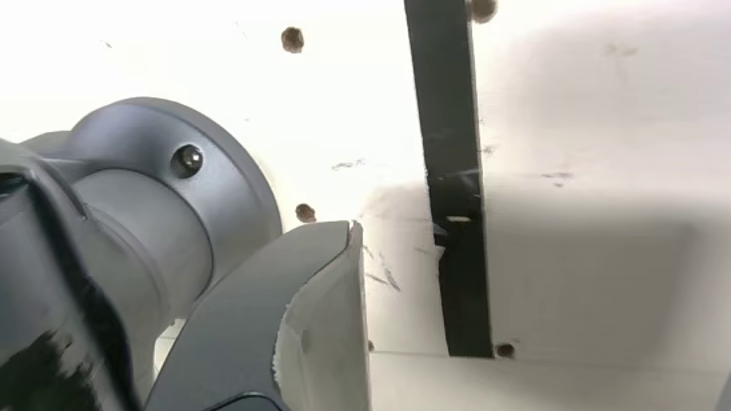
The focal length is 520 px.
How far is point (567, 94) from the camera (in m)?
0.166
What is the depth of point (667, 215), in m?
0.177
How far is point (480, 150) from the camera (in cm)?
18.4
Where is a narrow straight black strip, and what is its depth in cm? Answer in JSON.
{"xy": [435, 3], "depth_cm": 16.4}
